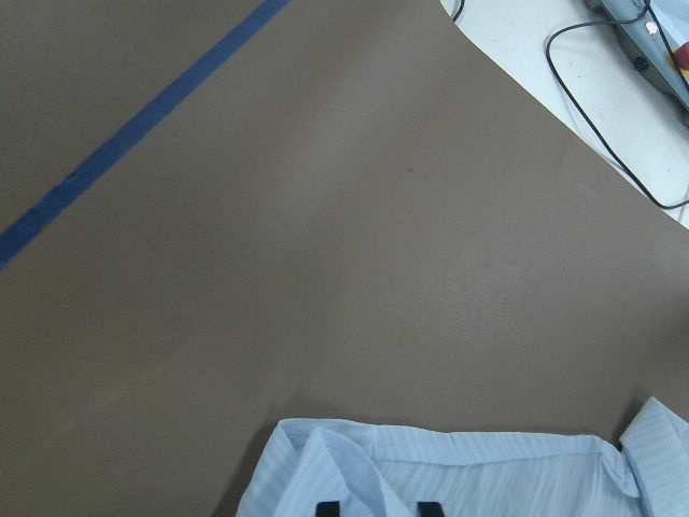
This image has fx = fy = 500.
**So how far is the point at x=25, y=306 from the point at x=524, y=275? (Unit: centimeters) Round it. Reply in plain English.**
The vector from the point at x=25, y=306 to the point at x=524, y=275 has a length of 26 cm.

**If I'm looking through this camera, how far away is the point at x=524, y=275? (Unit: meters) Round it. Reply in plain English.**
The point at x=524, y=275 has a depth from the camera of 0.30 m.

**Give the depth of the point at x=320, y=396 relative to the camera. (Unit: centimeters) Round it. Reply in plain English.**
The camera sees the point at x=320, y=396 at a depth of 23 cm.

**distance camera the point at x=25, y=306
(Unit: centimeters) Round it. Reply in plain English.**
In this image, the depth of the point at x=25, y=306 is roughly 20 cm.

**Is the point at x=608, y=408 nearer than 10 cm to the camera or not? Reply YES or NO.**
NO.

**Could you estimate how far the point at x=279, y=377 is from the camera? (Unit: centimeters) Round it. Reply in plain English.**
In this image, the depth of the point at x=279, y=377 is roughly 23 cm.

